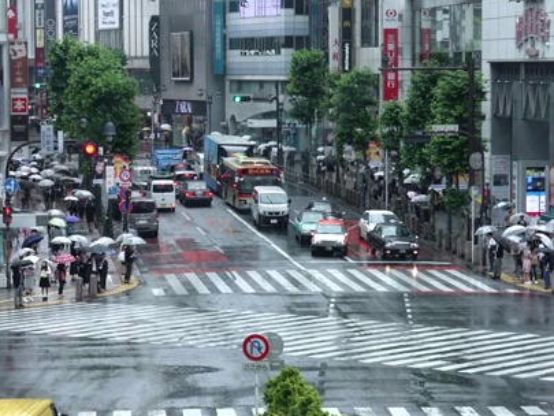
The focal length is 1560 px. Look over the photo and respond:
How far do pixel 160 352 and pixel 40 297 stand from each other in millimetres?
14651

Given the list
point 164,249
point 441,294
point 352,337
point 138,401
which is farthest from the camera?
point 164,249

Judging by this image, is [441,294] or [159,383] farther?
[441,294]

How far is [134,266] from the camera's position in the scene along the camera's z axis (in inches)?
2654

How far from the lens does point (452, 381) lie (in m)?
38.7

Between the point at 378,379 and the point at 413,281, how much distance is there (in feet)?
73.9

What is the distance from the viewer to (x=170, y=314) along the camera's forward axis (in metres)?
52.3

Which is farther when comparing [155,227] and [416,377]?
[155,227]

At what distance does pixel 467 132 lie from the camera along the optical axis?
69834mm

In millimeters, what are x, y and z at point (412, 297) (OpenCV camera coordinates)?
(4868, 3221, 56155)

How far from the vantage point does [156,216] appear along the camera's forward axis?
254 feet

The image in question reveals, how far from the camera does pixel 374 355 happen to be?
42.9 meters

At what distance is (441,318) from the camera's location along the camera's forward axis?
5062 centimetres

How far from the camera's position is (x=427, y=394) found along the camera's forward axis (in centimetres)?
3694

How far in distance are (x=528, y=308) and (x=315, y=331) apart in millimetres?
9456

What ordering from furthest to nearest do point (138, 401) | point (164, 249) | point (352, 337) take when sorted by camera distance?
point (164, 249) → point (352, 337) → point (138, 401)

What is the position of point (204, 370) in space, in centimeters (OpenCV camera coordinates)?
(-188, 421, 4057)

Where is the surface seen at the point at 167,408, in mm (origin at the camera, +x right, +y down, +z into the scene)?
(-2474, 4531, 35351)

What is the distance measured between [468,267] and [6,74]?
26.1 meters

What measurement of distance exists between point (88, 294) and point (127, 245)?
4.54 m

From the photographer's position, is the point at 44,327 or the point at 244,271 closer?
the point at 44,327

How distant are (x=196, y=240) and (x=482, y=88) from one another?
16312 mm

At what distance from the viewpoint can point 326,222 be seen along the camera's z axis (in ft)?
235
